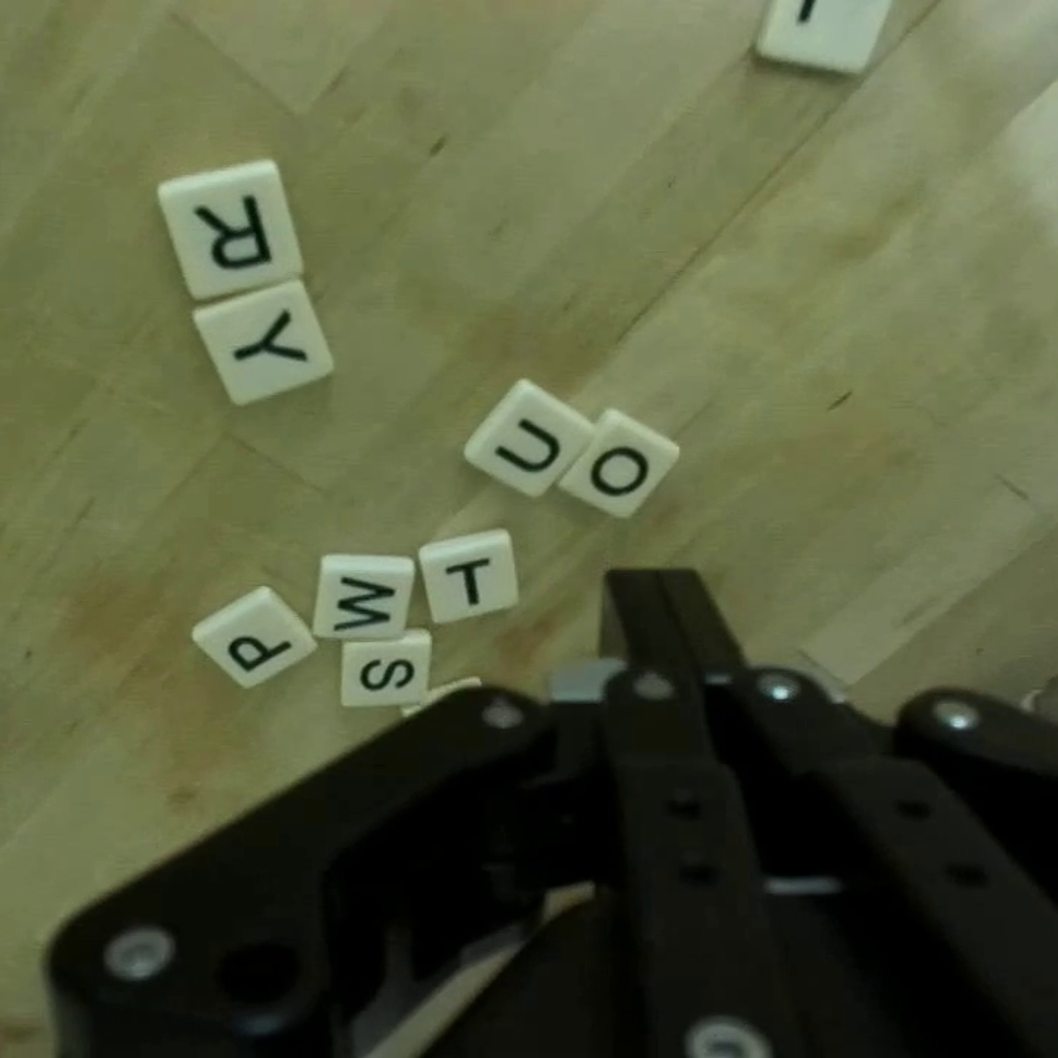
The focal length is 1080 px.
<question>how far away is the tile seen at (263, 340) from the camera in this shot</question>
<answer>18 centimeters</answer>
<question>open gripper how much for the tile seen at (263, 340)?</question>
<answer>2 centimeters</answer>
